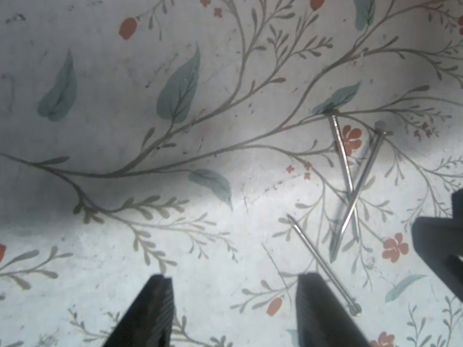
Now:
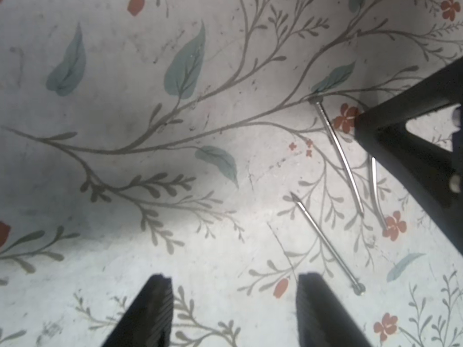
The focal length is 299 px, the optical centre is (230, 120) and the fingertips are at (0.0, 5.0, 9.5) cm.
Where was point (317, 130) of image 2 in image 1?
[317, 153]
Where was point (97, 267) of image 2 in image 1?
[91, 285]
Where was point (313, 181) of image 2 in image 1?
[311, 203]
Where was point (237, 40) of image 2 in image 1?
[234, 62]
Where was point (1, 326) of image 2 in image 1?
[0, 337]
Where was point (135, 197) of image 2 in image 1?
[128, 219]
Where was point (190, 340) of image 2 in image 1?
out of view
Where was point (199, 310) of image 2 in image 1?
[191, 326]
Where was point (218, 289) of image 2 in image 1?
[211, 306]
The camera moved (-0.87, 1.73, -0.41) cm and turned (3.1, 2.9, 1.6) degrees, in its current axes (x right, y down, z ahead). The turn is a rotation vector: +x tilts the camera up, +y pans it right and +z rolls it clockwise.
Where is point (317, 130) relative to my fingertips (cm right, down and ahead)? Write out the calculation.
In image 1: (317, 153)
Lens distortion: small
Without the rotation = (317, 153) rotated by (-3.1, -2.9, -1.6) degrees = (302, 167)
Parallax in y = 167 − 130 = 37 px
Pixels from centre = 167 − 120 = 47 px
Depth = (focal length × move down − pixels from centre × move ahead) ÷ parallax = (299 × 1.73 − 47 × (-0.41)) ÷ 37 = (517.27 − (-19.27)) ÷ 37 = 536.54 ÷ 37 = 14.5 cm
Right of the camera = (x − centre x) × depth ÷ focal length = (317 − 230) × 14.5 ÷ 299 = 4.2 cm
Down from the camera = (y − centre y) × depth ÷ focal length = (130 − 120) × 14.5 ÷ 299 = 0.5 cm
From the fingertips = (right, down, depth) − fingertips = (4.2, 0.5, 14.5) − (0.0, 5.0, 9.5) = (4.2, -4.5, 5.0) cm
Between the fingers? no
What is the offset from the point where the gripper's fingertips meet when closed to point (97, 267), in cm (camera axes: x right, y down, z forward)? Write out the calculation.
In image 1: (91, 285)
Lens distortion: small
Without the rotation = (91, 285) rotated by (-3.1, -2.9, -1.6) degrees = (72, 316)
Parallax in y = 316 − 267 = 49 px
Pixels from centre = 316 − 120 = 196 px
Depth = (focal length × move down − pixels from centre × move ahead) ÷ parallax = (299 × 1.73 − 196 × (-0.41)) ÷ 49 = (517.27 − (-80.36)) ÷ 49 = 597.63 ÷ 49 = 12.2 cm
Right of the camera ≈ -5.4 cm
Down from the camera ≈ 5.6 cm
From the fingertips = (right, down, depth) − fingertips = (-5.4, 5.6, 12.2) − (0.0, 5.0, 9.5) = (-5.4, 0.6, 2.7) cm
Between the fingers? no
